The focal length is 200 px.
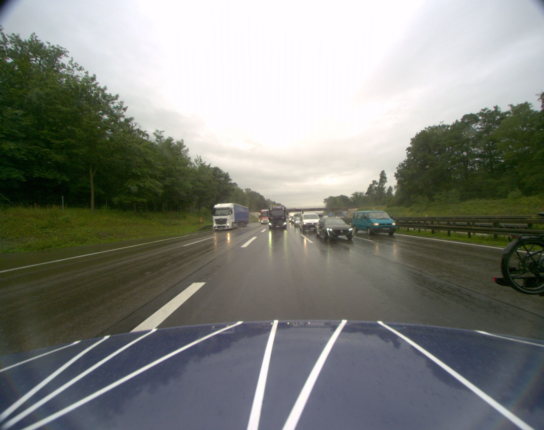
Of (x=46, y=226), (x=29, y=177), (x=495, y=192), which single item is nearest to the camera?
(x=46, y=226)

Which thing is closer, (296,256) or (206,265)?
(206,265)

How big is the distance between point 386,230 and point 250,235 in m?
11.5

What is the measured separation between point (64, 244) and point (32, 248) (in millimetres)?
1405

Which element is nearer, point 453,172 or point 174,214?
point 174,214

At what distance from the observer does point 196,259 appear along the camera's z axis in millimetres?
8763

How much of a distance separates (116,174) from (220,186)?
1240 inches

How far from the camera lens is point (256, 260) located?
7.91m

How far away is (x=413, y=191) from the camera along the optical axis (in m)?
68.2

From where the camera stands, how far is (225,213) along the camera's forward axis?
30273 mm

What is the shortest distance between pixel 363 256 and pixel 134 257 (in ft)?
33.9

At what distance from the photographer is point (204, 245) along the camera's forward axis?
12.9 metres

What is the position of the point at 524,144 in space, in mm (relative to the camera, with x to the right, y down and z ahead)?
(47763, -13247, 37337)

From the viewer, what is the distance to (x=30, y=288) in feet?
18.5

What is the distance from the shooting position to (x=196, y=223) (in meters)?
36.7

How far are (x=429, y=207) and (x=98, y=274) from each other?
209ft

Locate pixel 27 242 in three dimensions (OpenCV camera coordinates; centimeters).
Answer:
(-1562, 175, 1325)

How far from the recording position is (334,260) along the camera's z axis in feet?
24.5

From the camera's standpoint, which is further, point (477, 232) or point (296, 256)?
point (477, 232)

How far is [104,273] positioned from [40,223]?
13568 mm

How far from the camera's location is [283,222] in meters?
27.8

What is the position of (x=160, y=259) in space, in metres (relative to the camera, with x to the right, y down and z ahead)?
(-4.83, 1.96, 8.89)

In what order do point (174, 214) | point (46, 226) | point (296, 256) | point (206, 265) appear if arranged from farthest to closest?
point (174, 214), point (46, 226), point (296, 256), point (206, 265)
